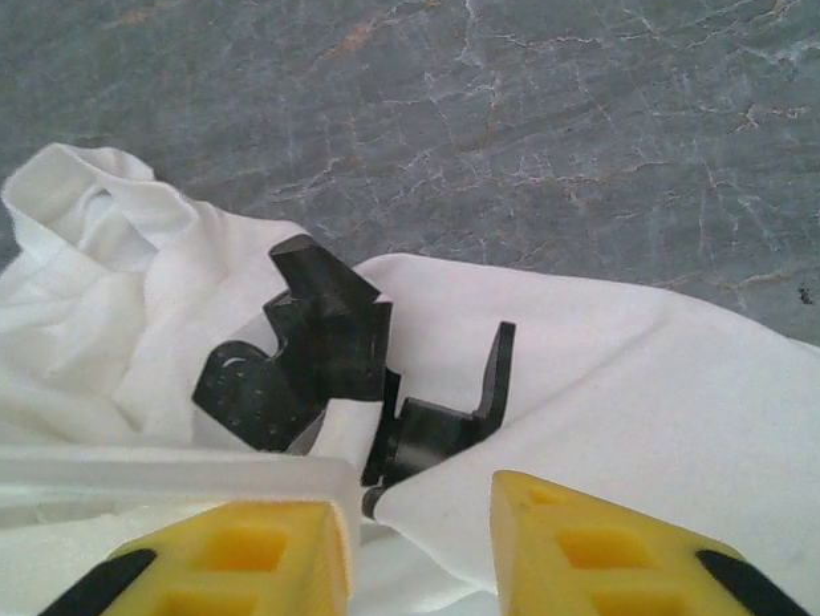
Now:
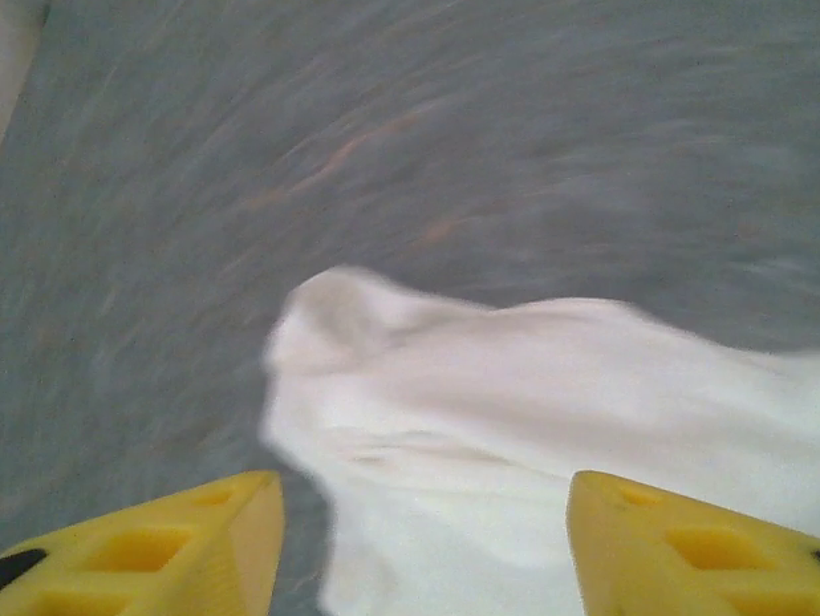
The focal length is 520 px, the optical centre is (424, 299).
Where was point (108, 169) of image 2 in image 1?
out of view
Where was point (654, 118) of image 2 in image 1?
out of view
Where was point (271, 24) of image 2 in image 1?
out of view
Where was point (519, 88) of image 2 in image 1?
out of view
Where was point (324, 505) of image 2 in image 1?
hidden
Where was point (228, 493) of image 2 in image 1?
on the gripper
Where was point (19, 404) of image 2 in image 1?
out of view
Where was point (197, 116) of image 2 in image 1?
out of view
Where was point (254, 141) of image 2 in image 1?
out of view
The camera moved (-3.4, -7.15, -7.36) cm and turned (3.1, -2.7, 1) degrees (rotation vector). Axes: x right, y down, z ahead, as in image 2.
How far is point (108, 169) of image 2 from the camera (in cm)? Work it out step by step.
Match in image 1: out of view, so can't triangulate
Depth: about 49.1 cm
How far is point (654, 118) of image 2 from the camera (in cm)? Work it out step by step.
Match in image 1: out of view, so can't triangulate
Depth: about 32.6 cm
